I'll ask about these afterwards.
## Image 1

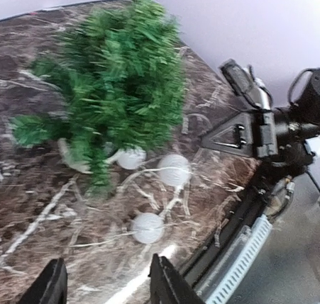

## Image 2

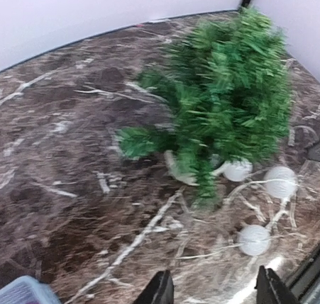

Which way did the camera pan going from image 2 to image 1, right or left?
right
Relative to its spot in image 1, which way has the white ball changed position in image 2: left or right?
right
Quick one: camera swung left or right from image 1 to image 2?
left
